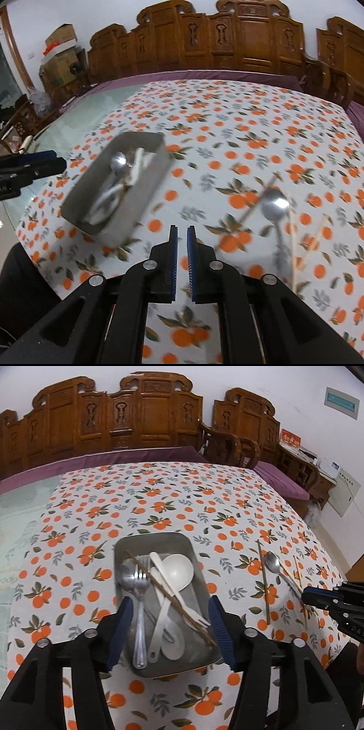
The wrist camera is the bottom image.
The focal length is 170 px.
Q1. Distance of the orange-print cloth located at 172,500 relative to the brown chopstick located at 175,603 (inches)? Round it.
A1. Approx. 11 in

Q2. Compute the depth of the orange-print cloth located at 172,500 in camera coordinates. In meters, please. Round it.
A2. Approx. 0.45 m

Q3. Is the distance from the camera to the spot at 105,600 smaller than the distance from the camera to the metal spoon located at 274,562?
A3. Yes

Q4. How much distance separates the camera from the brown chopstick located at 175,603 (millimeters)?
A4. Approx. 241 mm

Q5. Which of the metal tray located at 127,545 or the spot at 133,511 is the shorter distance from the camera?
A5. The metal tray located at 127,545

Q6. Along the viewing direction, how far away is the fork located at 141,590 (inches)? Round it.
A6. Approx. 10 in

